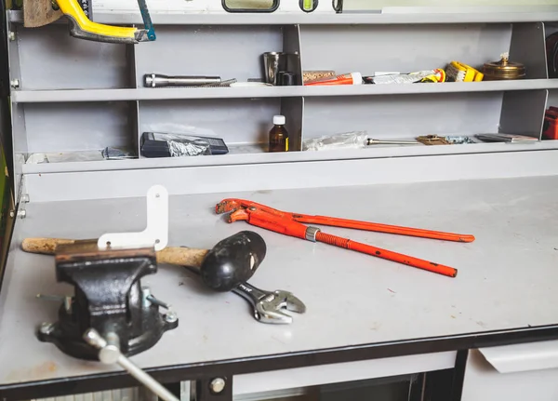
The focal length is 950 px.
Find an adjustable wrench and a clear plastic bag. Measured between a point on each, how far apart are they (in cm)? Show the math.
Adjustable wrench: at (267, 302), depth ≈ 143.4 cm
Clear plastic bag: at (337, 141), depth ≈ 198.3 cm
Offset across the image ≈ 31.1 cm
Depth offset = 198.3 − 143.4 = 54.9 cm
Total distance = √(offset across the image² + depth offset²) = √(31.1² + 54.9²) = 63.1 cm
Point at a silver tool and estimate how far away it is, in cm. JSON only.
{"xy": [178, 80], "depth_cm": 185.6}
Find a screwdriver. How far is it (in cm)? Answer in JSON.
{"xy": [391, 142], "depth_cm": 202.4}
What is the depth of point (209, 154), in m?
1.866
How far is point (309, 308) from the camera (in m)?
1.449
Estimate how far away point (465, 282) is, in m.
1.528
